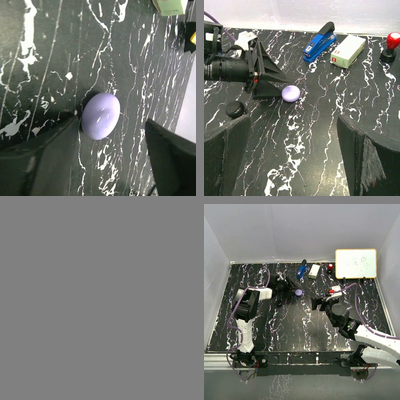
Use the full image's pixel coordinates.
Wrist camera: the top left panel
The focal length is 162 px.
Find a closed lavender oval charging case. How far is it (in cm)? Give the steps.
Position in the image: (100, 115)
Endpoints: (90, 136), (111, 94)
Size in the image = sqrt((111 - 90)**2 + (136 - 94)**2) = 47 px
Physical size ~ 4.6 cm
Depth = focal length * physical size / size in the image = 162 * 4.6 / 47 = 15.9 cm
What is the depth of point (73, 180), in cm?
17.6
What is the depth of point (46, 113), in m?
0.124
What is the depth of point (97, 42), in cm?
14.9
